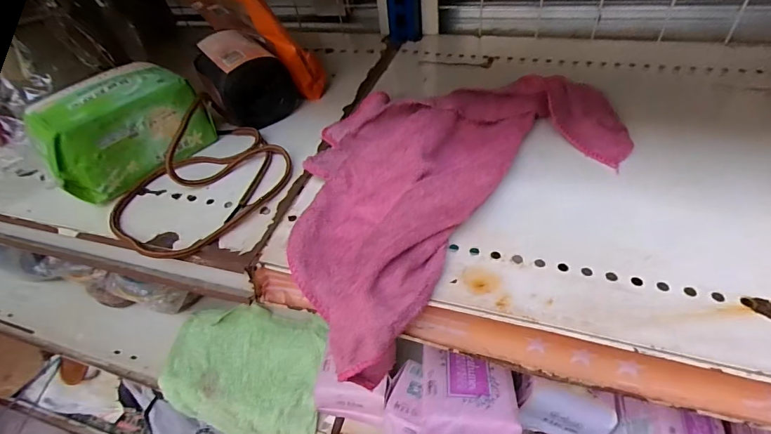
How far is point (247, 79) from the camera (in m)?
0.35
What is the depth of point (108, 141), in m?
0.31
